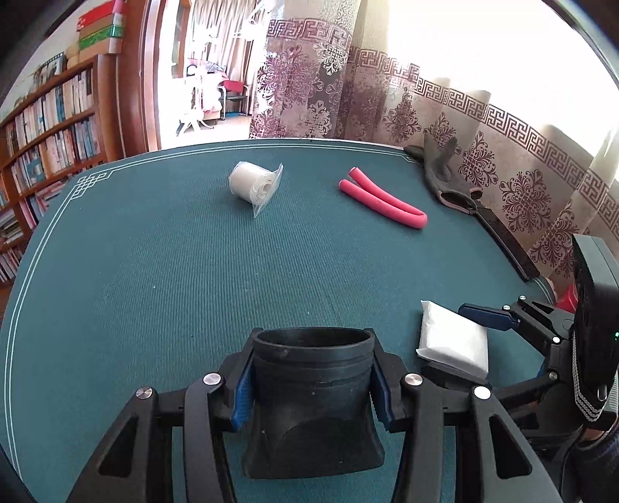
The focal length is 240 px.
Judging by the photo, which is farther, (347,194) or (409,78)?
(409,78)

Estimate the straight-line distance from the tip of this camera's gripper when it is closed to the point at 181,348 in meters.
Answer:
0.09

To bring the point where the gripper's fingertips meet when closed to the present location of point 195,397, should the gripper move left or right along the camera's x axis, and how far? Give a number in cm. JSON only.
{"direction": "left", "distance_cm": 4.0}

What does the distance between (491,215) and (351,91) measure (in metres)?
0.39

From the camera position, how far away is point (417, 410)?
0.200 feet

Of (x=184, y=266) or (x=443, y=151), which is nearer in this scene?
(x=184, y=266)

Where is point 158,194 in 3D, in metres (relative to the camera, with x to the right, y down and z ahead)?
(-0.189, -0.096, 0.236)

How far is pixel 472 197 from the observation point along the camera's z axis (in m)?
0.36

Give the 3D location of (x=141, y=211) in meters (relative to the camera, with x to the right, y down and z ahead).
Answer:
(-0.196, -0.069, 0.213)

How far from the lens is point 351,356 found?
0.08 metres

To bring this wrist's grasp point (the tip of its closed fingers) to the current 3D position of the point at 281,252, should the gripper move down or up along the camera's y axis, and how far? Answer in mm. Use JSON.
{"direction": "up", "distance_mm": 53}

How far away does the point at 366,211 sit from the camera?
0.28m

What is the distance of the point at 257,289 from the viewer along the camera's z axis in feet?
0.59

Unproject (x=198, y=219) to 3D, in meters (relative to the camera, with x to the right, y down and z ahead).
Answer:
(-0.117, -0.054, 0.219)

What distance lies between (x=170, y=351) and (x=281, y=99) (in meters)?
0.46

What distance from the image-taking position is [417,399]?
6.6 cm

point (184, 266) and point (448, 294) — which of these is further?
point (448, 294)

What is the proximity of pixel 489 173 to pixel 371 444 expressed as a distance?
1.678 ft

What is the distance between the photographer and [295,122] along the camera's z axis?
40.4 centimetres

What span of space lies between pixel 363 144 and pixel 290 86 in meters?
0.19

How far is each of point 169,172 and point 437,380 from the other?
387 mm

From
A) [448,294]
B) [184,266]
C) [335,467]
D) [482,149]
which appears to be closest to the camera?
[335,467]

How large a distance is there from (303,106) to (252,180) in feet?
0.93

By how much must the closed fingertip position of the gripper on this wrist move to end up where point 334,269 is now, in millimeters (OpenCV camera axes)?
(18, -37, 77)

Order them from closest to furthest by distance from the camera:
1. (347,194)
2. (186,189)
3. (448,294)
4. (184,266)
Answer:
(184,266) → (448,294) → (186,189) → (347,194)

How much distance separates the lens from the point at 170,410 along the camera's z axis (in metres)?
0.06

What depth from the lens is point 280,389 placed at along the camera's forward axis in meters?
0.08
